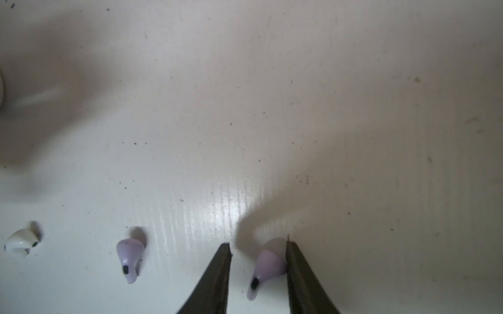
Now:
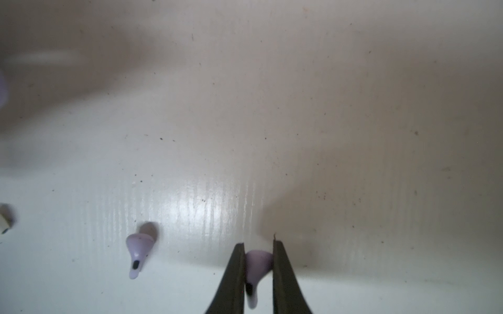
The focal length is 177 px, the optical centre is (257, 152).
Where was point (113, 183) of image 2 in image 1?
[105, 193]
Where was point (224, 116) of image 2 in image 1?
[187, 110]
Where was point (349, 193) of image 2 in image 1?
[336, 173]
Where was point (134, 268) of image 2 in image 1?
[125, 272]
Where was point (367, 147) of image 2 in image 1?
[349, 114]
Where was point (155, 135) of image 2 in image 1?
[131, 142]
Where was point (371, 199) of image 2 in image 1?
[366, 177]
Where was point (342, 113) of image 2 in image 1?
[312, 79]
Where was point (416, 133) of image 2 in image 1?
[414, 82]
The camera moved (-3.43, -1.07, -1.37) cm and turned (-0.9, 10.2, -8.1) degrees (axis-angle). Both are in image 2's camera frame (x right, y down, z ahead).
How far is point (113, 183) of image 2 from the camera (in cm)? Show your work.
Same point in image 1: (105, 193)
Lens distortion: small
With the camera's turn undone = (105, 193) rotated by (0.9, -10.2, 8.1) degrees = (35, 169)
Shift in x = 35 - 113 = -78 px
Pixels from centre = 35 - 257 = -222 px
Depth = (focal length * move right - pixels from centre * move ahead) / shift = (177 * (-3.43) - (-222) * (-1.37)) / (-78) = (-607.11 - 304.14) / (-78) = -911.25 / (-78) = 11.7 cm
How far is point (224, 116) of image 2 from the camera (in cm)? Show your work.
Same point in image 1: (187, 110)
Lens distortion: small
With the camera's turn undone = (187, 110) rotated by (0.9, -10.2, 8.1) degrees = (155, 90)
Shift in x = 155 - 224 = -69 px
Pixels from centre = 155 - 257 = -102 px
Depth = (focal length * move right - pixels from centre * move ahead) / shift = (177 * (-3.43) - (-102) * (-1.37)) / (-69) = (-607.11 - 139.74) / (-69) = -746.85 / (-69) = 10.8 cm
